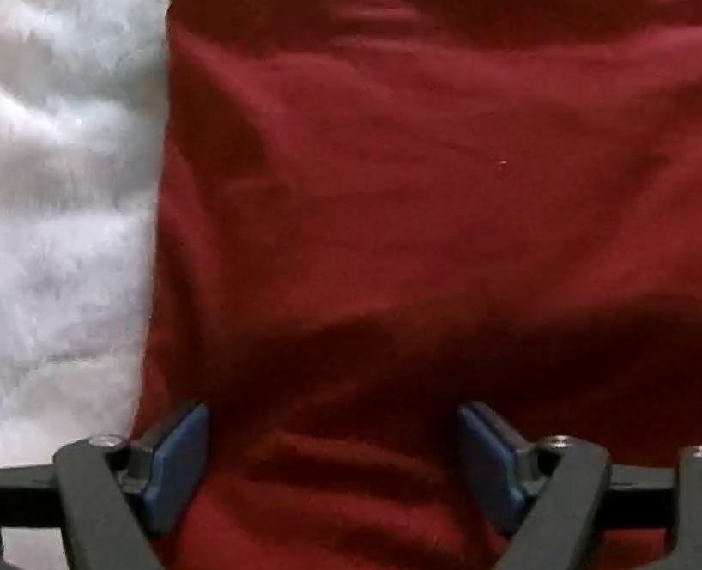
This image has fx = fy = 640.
Q: Which one's nearer, point (662, 100) or point (1, 309)? Reply in plain English.
A: point (1, 309)
Q: What's the camera depth reading for point (108, 542)? Reply in plain English.
A: 71 mm.
Q: How far does the camera sit from the shirt @ (529, 182)? Reply in plain English.
A: Roughly 176 mm from the viewpoint.
Q: Estimate the real-world distance between point (529, 93) and the shirt @ (529, 182). Reply in plain English.
A: Estimated: 40 mm.
Q: Along the viewing direction, how far away is point (529, 93)? Reply in plain English.
A: Estimated at 198 mm.
Q: How far apart are point (239, 239) and point (662, 100) in real space, point to point? Reply in plain English.
A: approx 143 mm
